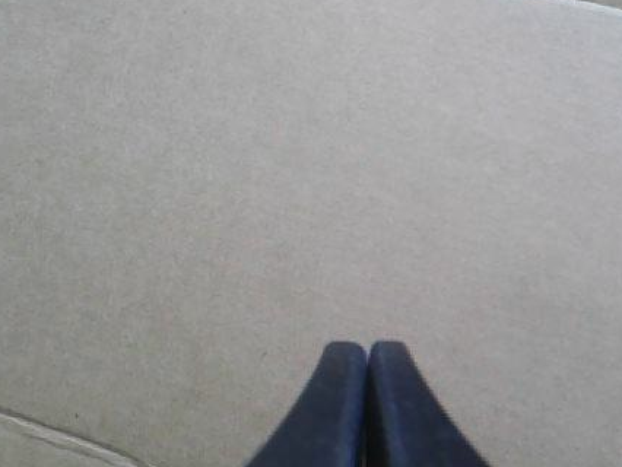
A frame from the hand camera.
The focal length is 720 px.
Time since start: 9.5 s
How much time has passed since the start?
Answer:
9.5 seconds
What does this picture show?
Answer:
A pair of dark gripper fingers points at a plain, greyish-beige flat surface that fills most of the view.
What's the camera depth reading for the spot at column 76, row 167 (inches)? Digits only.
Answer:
9.7
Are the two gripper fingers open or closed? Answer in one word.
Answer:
Closed
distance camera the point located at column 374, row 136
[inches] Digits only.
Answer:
9.3
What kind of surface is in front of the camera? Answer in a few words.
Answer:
A plain greyish-beige flat surface
